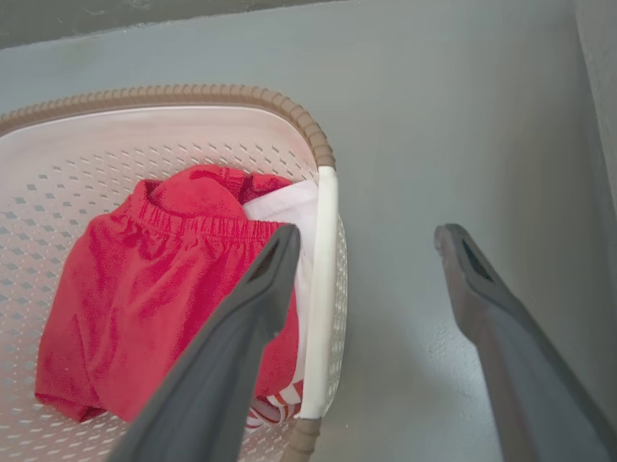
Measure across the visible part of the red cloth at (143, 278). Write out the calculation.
Actual span: about 21.3 cm
Opposite edges: (50, 403), (227, 168)
Span in pixels = sqrt((227 - 50)^2 + (403 - 168)^2) = 294 px
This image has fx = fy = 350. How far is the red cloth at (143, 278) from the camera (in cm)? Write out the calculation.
Depth = focal length * actual span / span in pixels = 350 * 21.3 / 294 = 25.4 cm
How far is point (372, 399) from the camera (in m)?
0.26
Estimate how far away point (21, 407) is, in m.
0.23
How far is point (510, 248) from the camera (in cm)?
28.1
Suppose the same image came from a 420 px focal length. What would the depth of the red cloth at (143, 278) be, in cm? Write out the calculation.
Depth = focal length * actual span / span in pixels = 420 * 21.3 / 294 = 30.4 cm
